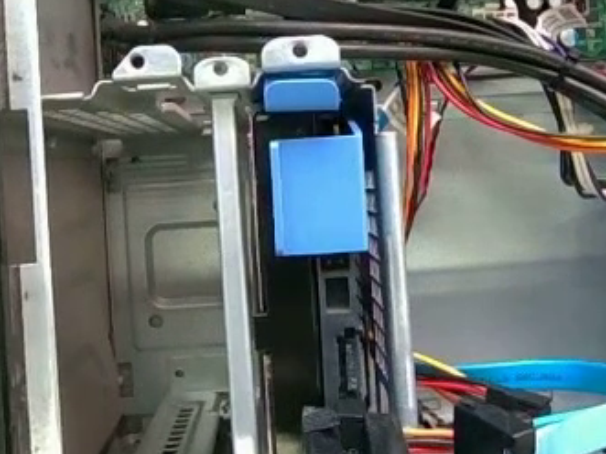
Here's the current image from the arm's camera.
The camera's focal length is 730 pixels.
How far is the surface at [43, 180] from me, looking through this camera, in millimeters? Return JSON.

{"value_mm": 151}

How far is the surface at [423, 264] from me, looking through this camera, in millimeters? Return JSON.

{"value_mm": 321}

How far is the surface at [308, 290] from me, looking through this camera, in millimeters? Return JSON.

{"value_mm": 168}

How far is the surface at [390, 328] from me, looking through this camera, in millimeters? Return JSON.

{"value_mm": 173}

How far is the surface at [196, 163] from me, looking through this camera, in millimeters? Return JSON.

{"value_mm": 312}

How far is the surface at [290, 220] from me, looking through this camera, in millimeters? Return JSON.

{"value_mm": 162}

